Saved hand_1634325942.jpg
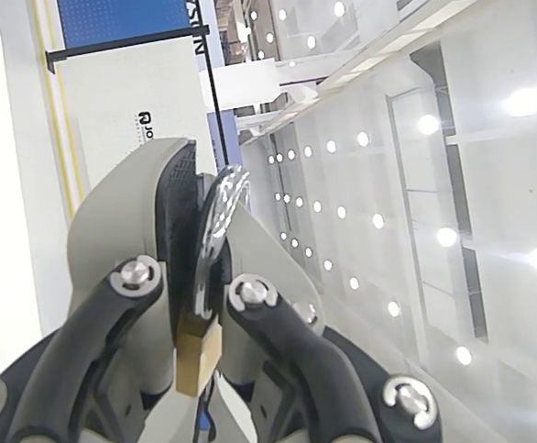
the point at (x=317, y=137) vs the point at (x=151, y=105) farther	point at (x=317, y=137)
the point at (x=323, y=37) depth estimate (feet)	29.2
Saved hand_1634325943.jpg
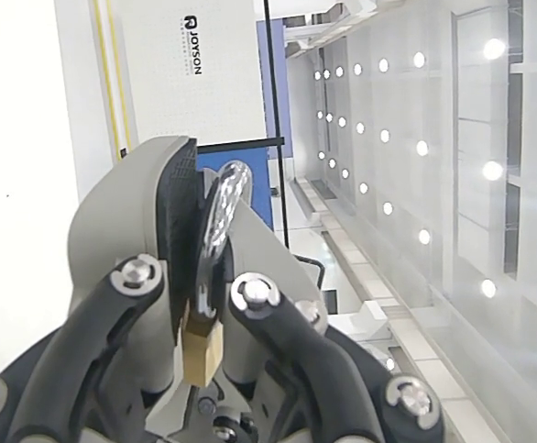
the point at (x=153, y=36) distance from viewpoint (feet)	9.6
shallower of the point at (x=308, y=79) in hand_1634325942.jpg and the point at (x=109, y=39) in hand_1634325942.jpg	point at (x=109, y=39) in hand_1634325942.jpg
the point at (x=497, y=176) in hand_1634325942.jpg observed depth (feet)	21.6
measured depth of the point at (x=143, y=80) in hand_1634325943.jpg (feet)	9.9
